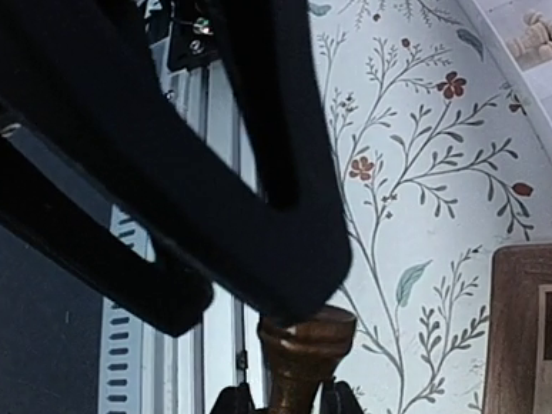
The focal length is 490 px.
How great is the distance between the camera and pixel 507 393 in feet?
0.60

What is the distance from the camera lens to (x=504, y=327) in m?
0.20

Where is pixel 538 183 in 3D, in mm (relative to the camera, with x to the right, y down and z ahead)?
(140, -10, 235)

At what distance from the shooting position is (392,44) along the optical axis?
1.030 ft

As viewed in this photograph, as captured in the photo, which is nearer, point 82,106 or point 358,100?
point 82,106

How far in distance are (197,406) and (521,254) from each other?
0.651ft

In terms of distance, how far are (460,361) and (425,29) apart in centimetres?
21.6

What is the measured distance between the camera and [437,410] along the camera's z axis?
0.22m

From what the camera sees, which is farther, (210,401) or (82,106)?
(210,401)

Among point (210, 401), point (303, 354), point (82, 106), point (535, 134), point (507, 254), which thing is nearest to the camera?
point (82, 106)

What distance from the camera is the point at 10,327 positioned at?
0.37 metres

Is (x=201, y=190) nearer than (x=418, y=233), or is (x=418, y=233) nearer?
(x=201, y=190)

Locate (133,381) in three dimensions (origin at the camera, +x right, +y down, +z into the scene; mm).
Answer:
(-93, 116, 298)

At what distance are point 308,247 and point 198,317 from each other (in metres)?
0.04

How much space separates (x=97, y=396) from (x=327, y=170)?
301 mm

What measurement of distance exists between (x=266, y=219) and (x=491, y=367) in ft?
0.57

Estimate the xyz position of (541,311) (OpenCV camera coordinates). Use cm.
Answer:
(11.6, 4.9, 19.0)

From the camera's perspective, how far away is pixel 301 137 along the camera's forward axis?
6.9 cm

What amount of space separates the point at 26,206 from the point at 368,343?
200 millimetres

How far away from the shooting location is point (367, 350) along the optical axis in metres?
0.24

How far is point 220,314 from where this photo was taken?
11.52 inches

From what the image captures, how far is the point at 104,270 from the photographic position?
9.2 centimetres

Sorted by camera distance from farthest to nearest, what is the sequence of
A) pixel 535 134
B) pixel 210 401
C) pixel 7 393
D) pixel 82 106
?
1. pixel 7 393
2. pixel 210 401
3. pixel 535 134
4. pixel 82 106
